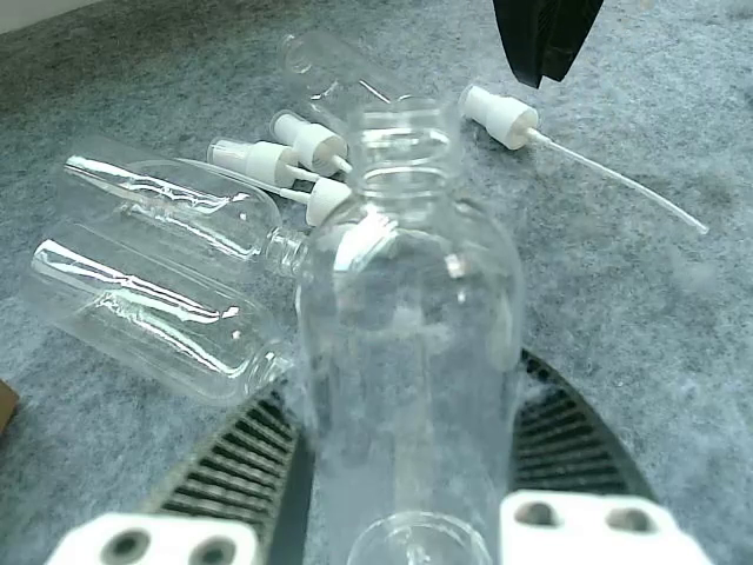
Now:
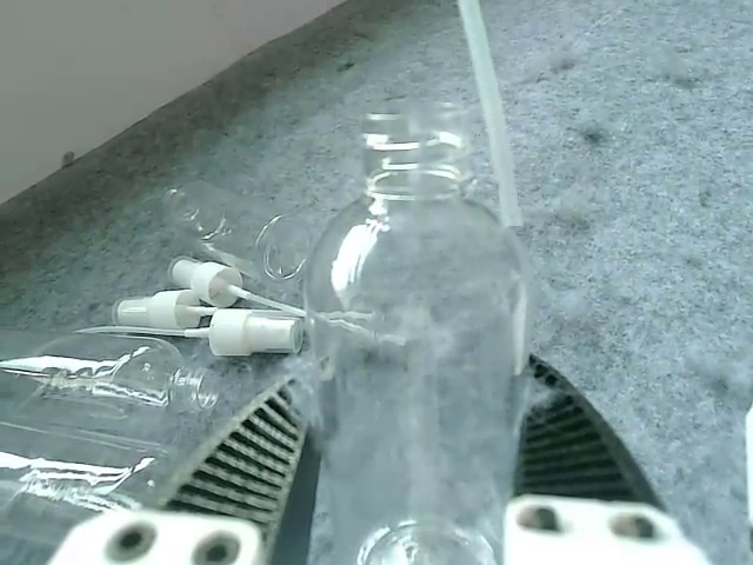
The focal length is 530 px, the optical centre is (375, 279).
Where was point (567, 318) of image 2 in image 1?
[686, 291]
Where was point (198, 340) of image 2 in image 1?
[290, 203]
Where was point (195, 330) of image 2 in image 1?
[292, 191]
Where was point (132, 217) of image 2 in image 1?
[235, 53]
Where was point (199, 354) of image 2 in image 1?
[289, 218]
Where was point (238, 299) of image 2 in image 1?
[338, 171]
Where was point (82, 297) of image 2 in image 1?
[174, 124]
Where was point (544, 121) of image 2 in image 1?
[706, 71]
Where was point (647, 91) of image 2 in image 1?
out of view
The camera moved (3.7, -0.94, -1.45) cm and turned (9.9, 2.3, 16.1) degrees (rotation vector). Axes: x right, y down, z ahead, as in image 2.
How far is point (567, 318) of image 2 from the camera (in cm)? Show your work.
Match in image 1: (686, 291)
Lens distortion: small
With the camera's turn undone = (686, 291) rotated by (-9.9, -2.3, -16.1) degrees = (664, 298)
Disparity in x = 664 − 567 = 97 px
Pixels from centre = 664 − 375 = 289 px
Depth = (focal length × move right − pixels from centre × move ahead) / disparity = (530 × 3.7 − 289 × (-1.45)) / 97 = (1961 − (-419.05)) / 97 = 2380.05 / 97 = 24.5 cm
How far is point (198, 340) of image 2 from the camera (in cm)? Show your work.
Match in image 1: (290, 203)
Lens distortion: small
With the camera's turn undone = (290, 203) rotated by (-9.9, -2.3, -16.1) degrees = (264, 323)
Disparity in x = 264 − 198 = 66 px
Pixels from centre = 264 − 375 = -111 px
Depth = (focal length × move right − pixels from centre × move ahead) / disparity = (530 × 3.7 − (-111) × (-1.45)) / 66 = (1961 − 160.95) / 66 = 1800.05 / 66 = 27.3 cm
